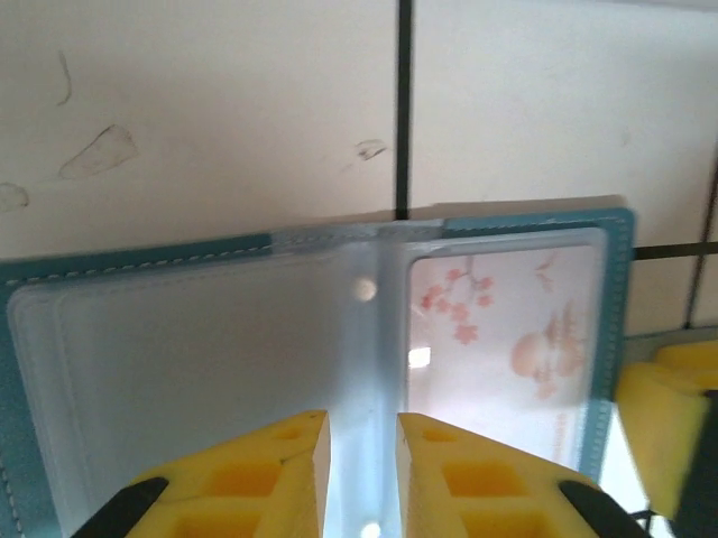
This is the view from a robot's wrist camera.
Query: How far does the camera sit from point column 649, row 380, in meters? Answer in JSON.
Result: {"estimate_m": 0.119}
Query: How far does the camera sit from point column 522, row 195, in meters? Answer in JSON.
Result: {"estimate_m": 0.116}
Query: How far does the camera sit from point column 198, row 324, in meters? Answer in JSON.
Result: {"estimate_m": 0.103}
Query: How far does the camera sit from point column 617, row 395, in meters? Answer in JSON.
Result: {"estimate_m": 0.138}
